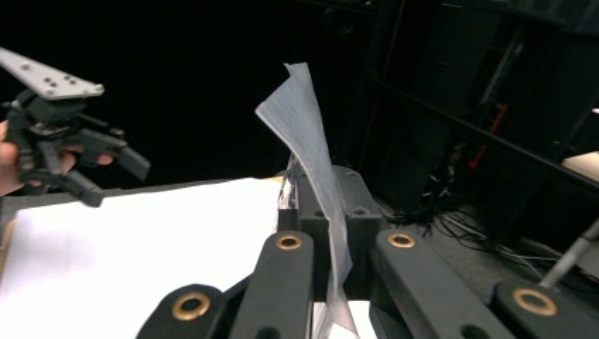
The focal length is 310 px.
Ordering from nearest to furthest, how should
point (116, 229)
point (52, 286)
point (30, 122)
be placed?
point (30, 122)
point (52, 286)
point (116, 229)

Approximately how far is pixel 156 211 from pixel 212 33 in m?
0.83

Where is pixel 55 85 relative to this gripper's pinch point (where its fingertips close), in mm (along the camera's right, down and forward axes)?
(-260, -93, 202)

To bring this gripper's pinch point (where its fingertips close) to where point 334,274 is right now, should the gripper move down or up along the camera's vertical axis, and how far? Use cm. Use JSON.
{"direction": "down", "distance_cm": 2.0}

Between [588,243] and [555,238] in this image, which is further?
[555,238]

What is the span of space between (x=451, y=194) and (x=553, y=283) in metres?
0.70

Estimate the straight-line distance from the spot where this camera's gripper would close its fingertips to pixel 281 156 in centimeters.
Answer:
146.8

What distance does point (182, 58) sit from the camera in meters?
1.12

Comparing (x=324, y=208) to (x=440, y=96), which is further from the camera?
(x=440, y=96)

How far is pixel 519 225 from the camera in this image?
1731 millimetres

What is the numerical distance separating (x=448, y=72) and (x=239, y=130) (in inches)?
39.06

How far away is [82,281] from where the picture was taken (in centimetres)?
39.6

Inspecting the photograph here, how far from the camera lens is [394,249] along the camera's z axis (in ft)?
0.23

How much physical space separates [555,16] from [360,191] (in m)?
2.06

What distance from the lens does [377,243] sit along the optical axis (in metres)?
0.07

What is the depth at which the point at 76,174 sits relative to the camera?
0.31m

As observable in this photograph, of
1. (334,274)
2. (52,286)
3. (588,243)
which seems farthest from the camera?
(588,243)

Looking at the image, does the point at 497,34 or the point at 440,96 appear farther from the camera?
the point at 497,34

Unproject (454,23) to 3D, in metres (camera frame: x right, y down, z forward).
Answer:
(0.673, -0.634, 1.323)

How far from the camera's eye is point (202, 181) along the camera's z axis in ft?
4.68

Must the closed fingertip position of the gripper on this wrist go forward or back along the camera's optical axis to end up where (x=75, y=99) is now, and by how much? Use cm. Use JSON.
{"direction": "forward", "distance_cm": 23.0}

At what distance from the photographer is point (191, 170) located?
1.36 meters

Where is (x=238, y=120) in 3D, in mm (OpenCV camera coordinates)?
(-270, -215, 1363)

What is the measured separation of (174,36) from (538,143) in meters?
1.62

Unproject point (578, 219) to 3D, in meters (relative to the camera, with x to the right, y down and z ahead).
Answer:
(1.468, 0.265, 1.601)

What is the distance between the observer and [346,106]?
157.8 centimetres

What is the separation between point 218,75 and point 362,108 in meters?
0.71
